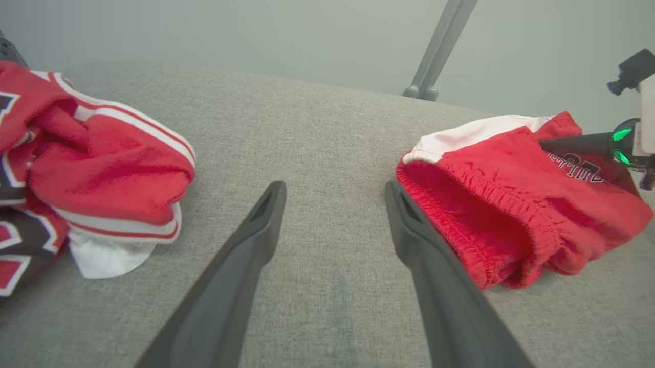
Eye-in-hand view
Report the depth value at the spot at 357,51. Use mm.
555 mm
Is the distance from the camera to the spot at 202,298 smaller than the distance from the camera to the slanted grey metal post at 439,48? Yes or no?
yes
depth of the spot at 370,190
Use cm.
19.4 cm
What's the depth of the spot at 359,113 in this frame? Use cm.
26.3 cm
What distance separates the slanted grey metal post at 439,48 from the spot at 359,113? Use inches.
17.9 in
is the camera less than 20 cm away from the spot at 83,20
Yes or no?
no
